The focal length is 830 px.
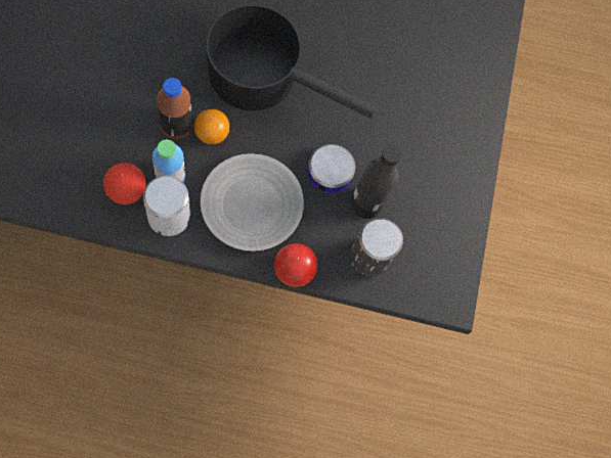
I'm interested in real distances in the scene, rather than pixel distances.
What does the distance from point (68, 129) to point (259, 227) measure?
39.2 cm

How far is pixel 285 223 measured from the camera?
1.484 meters

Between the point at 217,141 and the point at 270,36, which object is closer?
the point at 217,141

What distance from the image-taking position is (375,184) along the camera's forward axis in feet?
4.510

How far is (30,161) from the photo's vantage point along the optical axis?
148.4 centimetres

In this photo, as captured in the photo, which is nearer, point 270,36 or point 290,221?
point 290,221

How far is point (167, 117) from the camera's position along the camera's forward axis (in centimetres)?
144.1

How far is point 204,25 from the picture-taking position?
1.605 m

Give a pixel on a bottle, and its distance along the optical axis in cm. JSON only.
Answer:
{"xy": [376, 183], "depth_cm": 137.2}

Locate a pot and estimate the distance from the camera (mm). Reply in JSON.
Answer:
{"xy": [263, 60], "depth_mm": 1590}

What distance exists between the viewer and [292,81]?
1.538 meters

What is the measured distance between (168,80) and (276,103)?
9.73 inches

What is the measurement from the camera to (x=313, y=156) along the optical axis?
150.5cm

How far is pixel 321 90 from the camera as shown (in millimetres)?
1473

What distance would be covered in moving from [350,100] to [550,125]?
1039 millimetres

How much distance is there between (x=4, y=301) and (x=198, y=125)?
82.4cm

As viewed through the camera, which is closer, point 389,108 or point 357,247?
point 357,247

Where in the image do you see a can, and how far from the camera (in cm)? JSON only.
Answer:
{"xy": [376, 246], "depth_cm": 138.5}

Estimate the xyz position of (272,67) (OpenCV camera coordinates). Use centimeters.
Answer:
(-6.2, -30.6, 158.7)

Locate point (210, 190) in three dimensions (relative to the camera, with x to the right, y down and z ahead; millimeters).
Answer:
(-170, -68, 1484)
